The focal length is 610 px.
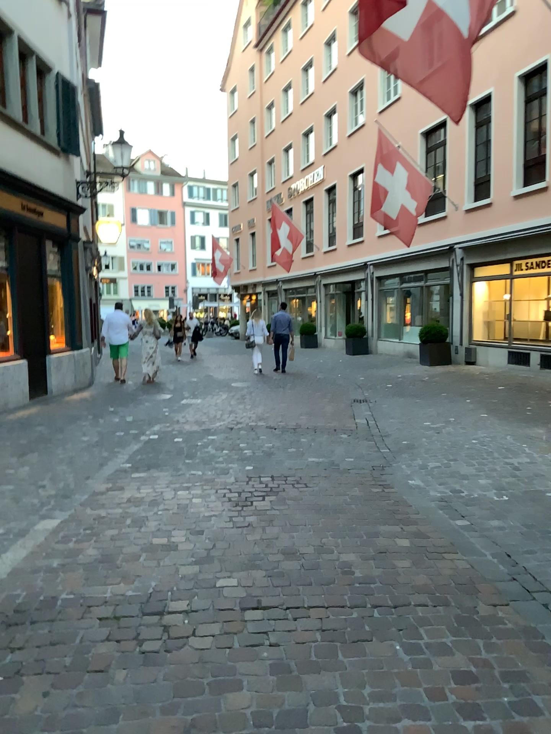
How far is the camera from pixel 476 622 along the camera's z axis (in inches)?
106

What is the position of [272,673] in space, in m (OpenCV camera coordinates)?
(-0.01, 1.18, 2.30)

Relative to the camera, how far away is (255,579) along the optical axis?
10.4 ft

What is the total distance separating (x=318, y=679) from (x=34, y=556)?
204cm

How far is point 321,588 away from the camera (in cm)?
305

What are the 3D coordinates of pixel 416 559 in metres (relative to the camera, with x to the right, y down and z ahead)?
(0.79, 1.11, 3.41)

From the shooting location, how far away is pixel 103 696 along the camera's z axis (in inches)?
87.0

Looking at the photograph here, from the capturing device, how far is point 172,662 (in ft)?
7.87

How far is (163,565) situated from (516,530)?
2.18m

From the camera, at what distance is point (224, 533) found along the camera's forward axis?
3842mm

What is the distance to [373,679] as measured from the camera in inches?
89.1

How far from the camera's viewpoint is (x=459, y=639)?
8.37 ft

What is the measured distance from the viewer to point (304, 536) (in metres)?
3.78

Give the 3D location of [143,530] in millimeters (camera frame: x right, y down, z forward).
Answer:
(-834, 1095, 3908)
